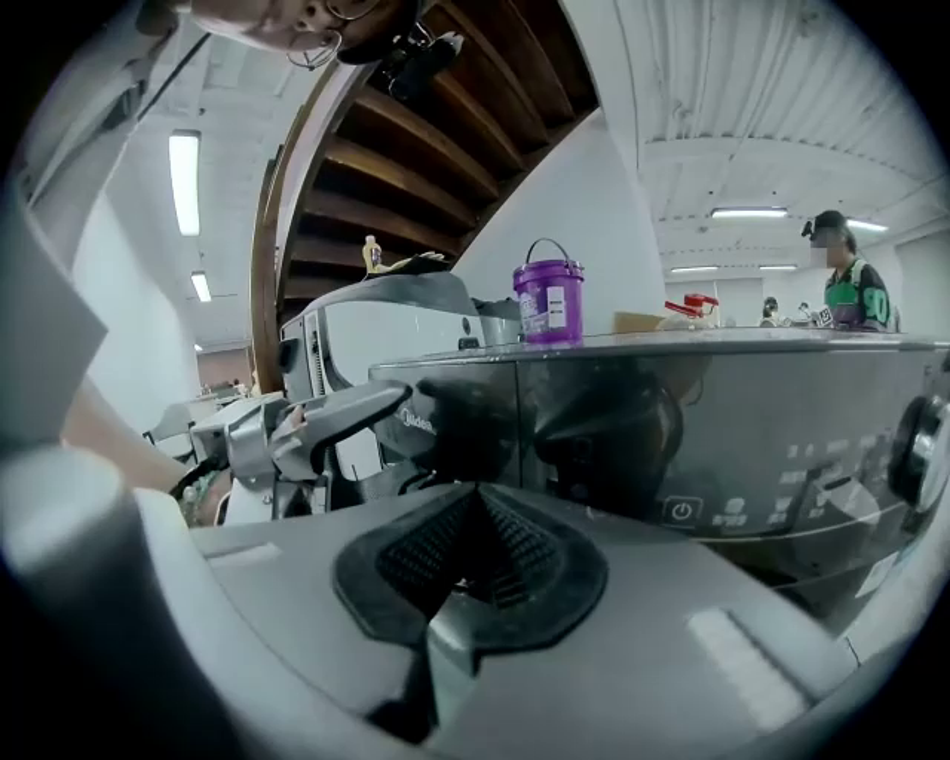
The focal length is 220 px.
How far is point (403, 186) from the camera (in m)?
0.98
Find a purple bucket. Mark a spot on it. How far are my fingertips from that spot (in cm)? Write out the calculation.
Where the fingertips would meet: at (465, 479), depth ≈ 10.7 cm
Purple bucket: at (545, 285), depth ≈ 43.7 cm
Forward = object depth - fingertip depth = 43.7 - 10.7 = 33.0 cm
Right of the fingertips ≈ 14.4 cm
Down from the fingertips ≈ -23.4 cm
Straight-line distance = √(forward² + right² + down²) = √(33.0² + 14.4² + (-23.4)²) = 42.9 cm
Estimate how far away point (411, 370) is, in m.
0.18
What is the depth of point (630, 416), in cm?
8.8
